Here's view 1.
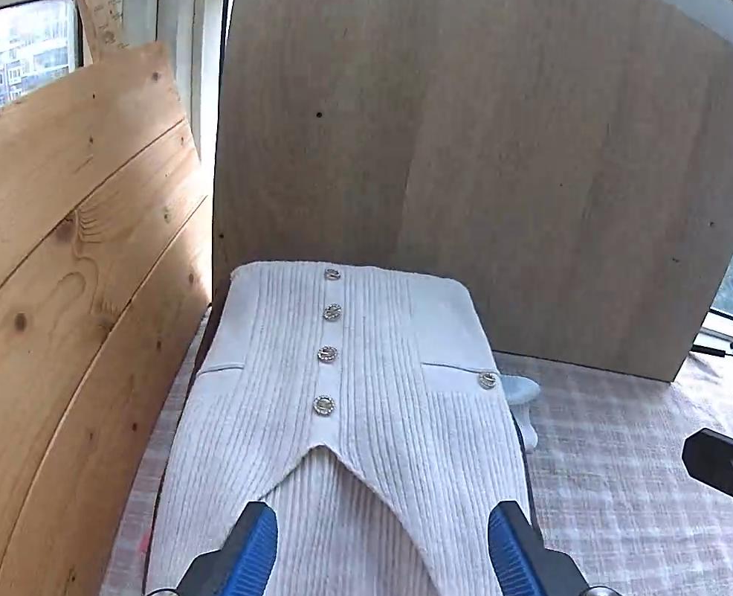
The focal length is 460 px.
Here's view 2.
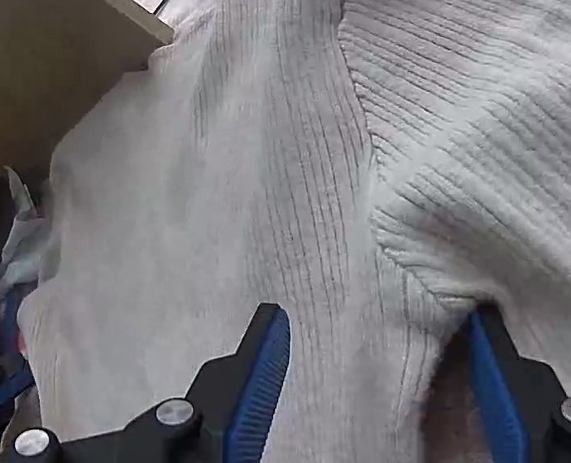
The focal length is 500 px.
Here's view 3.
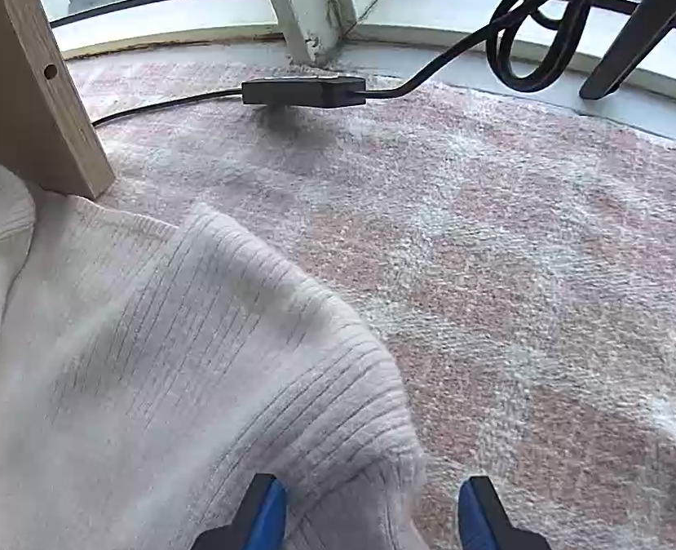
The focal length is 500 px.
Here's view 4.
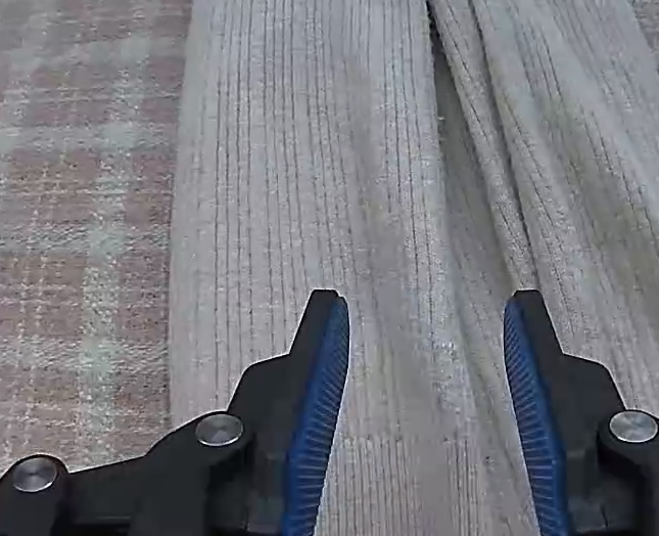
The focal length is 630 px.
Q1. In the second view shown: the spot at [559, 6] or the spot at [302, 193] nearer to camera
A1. spot at [559, 6]

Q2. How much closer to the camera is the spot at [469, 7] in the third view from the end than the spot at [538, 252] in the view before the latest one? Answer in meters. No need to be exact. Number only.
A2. 0.03

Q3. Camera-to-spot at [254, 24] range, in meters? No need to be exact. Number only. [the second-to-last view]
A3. 0.27

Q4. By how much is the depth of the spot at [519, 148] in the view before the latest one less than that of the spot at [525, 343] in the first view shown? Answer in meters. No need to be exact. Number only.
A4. 0.27

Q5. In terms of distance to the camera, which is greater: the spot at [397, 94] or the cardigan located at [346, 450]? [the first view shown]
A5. spot at [397, 94]

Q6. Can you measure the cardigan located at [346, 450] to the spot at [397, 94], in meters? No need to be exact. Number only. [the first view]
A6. 0.28

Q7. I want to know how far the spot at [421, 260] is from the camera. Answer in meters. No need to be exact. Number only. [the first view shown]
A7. 0.42

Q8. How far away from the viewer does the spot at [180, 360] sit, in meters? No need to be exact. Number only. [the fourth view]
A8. 0.17

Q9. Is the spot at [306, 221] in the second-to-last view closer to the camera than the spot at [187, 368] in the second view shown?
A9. Yes.

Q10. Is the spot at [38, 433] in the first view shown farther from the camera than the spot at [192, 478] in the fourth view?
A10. Yes.

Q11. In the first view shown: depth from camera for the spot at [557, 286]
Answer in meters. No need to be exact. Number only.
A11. 0.42

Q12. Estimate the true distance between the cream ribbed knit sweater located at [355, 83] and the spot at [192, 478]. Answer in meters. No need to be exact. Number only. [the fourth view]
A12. 0.14

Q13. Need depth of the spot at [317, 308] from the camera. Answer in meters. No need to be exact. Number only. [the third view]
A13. 0.15

